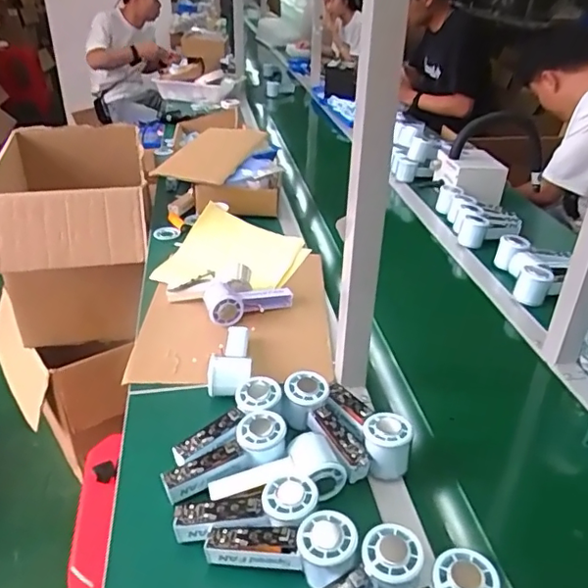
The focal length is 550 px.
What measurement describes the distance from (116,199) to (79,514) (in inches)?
25.33

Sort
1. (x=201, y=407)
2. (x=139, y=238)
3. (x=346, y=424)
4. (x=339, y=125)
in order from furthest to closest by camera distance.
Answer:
1. (x=339, y=125)
2. (x=139, y=238)
3. (x=201, y=407)
4. (x=346, y=424)

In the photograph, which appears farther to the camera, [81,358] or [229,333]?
[81,358]

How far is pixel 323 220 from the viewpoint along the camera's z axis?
2.41 meters

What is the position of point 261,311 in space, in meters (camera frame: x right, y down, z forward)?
(-0.055, 0.029, 0.915)

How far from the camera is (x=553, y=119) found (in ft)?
6.47

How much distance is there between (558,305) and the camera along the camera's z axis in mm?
892

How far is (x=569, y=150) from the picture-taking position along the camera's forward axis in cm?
158.1

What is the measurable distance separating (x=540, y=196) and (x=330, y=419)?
4.026 ft

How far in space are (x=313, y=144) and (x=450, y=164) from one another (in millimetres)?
1110

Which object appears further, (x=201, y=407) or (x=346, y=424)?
(x=201, y=407)

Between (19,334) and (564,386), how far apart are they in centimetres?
120.1

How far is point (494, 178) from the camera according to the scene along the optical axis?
4.272ft

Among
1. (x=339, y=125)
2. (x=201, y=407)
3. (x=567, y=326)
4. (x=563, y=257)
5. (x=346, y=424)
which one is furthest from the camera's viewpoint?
(x=339, y=125)

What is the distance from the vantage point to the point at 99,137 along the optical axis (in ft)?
4.98

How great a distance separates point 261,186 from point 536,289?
611mm

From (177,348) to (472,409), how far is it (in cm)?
61.3

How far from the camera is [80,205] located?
1189 mm

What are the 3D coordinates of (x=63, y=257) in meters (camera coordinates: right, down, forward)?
(-0.497, -0.079, 1.185)

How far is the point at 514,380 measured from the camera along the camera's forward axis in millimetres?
1019

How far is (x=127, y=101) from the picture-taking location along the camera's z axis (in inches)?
103.20

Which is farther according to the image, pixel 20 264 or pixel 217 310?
pixel 20 264

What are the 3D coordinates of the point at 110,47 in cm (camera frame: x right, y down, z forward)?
(-85.5, -114.7, 256.1)
